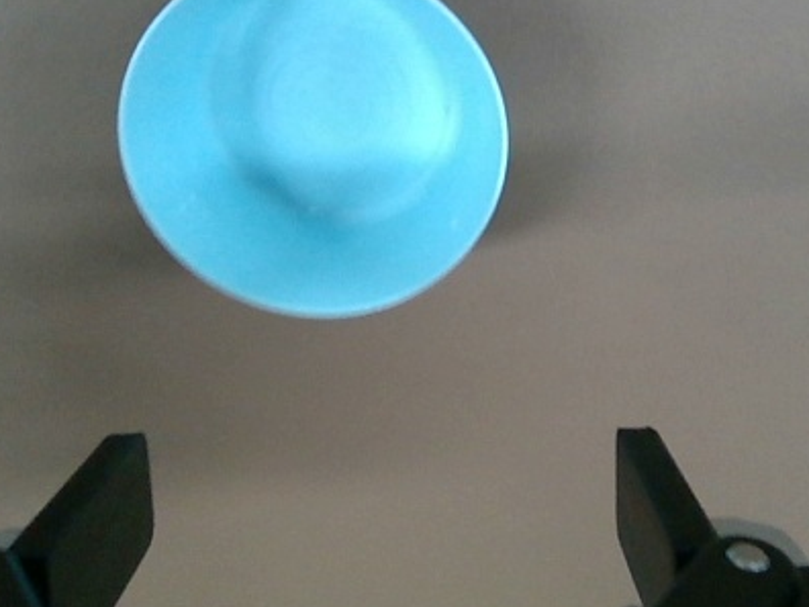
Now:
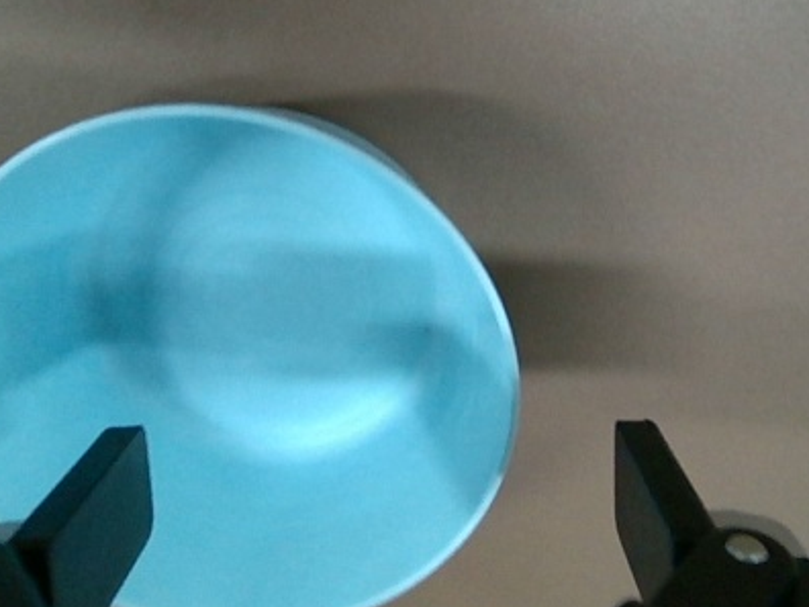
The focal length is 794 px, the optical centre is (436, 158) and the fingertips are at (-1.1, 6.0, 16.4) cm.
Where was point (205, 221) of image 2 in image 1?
[284, 53]
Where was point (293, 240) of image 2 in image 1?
[347, 59]
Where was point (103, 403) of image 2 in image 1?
[235, 194]
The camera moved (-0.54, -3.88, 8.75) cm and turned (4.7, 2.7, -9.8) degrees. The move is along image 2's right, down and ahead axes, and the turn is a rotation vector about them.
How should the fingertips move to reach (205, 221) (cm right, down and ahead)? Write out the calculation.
Match in image 1: (284, 53)
Lens distortion: small
Without the rotation = (284, 53) rotated by (-4.7, -2.7, 9.8) degrees = (261, 90)
Parallax in y = 90 - 221 = -131 px
Pixels from centre = 90 - 158 = -68 px
Depth = (focal length * move down - pixels from centre * move ahead) / parallax = (794 * (-3.88) - (-68) * 8.75) / (-131) = (-3080.72 - (-595)) / (-131) = -2485.72 / (-131) = 19.0 cm
Right of the camera = (x - centre x) * depth / focal length = (205 - 436) * 19.0 / 794 = -5.5 cm
Down from the camera = (y - centre y) * depth / focal length = (221 - 158) * 19.0 / 794 = 1.5 cm
Offset = (right, down, depth) - fingertips = (-5.5, 1.5, 19.0) - (-1.1, 6.0, 16.4) = (-4.4, -4.5, 2.6) cm
Between the fingers? no
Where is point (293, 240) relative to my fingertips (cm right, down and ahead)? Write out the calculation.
Match in image 1: (347, 59)
Lens distortion: small
Without the rotation = (347, 59) rotated by (-4.7, -2.7, 9.8) degrees = (322, 107)
Parallax in y = 107 - 240 = -133 px
Pixels from centre = 107 - 158 = -51 px
Depth = (focal length * move down - pixels from centre * move ahead) / parallax = (794 * (-3.88) - (-51) * 8.75) / (-133) = (-3080.72 - (-446.25)) / (-133) = -2634.47 / (-133) = 19.8 cm
Right of the camera = (x - centre x) * depth / focal length = (293 - 436) * 19.8 / 794 = -3.6 cm
Down from the camera = (y - centre y) * depth / focal length = (240 - 158) * 19.8 / 794 = 2.0 cm
Offset = (right, down, depth) - fingertips = (-3.6, 2.0, 19.8) - (-1.1, 6.0, 16.4) = (-2.5, -4.0, 3.4) cm
Between the fingers? no
